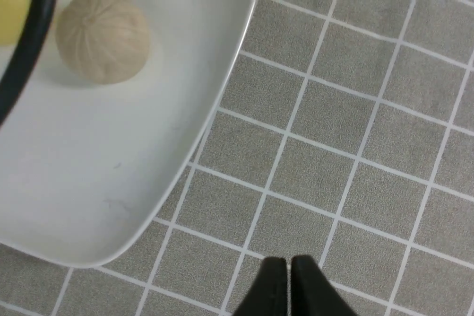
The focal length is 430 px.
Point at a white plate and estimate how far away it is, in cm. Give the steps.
Pixel: (67, 182)
Edges: (37, 65), (185, 164)
Span in the image = sqrt((185 - 37)**2 + (164 - 65)**2) = 178 px
Physical span ~ 11.5 cm
Distance = focal length * physical span / span in the image = 430 * 11.5 / 178 = 27.8 cm
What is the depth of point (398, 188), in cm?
27.9
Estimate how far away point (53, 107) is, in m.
0.270
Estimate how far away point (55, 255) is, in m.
0.253
